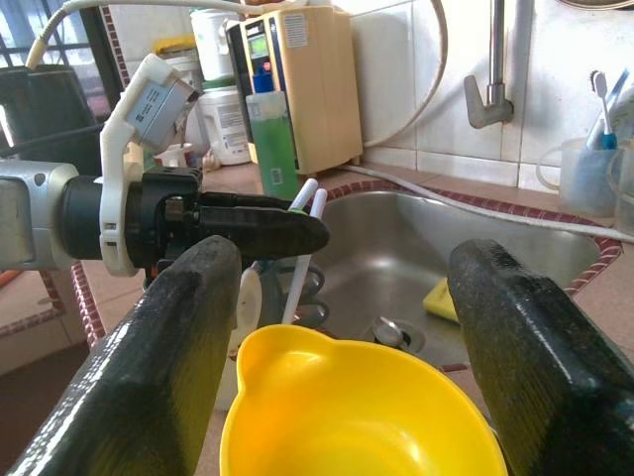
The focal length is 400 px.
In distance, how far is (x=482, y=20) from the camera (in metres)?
0.55

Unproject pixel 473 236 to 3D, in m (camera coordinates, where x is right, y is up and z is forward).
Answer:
(0.223, -0.006, 0.568)

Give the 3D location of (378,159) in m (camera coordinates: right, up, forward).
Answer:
(0.125, 0.148, 0.802)

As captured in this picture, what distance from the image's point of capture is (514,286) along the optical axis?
0.07 m

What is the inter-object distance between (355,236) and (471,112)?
28.0cm

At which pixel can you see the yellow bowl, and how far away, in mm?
(357, 412), 200 mm

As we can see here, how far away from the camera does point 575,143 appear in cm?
46.4

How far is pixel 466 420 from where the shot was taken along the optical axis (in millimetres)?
171

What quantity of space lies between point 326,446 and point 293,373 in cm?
3.8

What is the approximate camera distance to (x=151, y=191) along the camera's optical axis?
0.20 metres

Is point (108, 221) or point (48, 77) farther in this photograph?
point (48, 77)

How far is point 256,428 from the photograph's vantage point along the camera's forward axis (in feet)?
0.56

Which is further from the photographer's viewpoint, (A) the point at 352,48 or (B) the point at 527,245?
(A) the point at 352,48

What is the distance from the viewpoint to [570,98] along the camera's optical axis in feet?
1.62

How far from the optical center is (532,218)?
18.90 inches

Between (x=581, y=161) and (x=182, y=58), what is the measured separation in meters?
0.96

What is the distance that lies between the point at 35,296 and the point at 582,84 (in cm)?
89.6

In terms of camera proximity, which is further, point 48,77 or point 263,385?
point 48,77
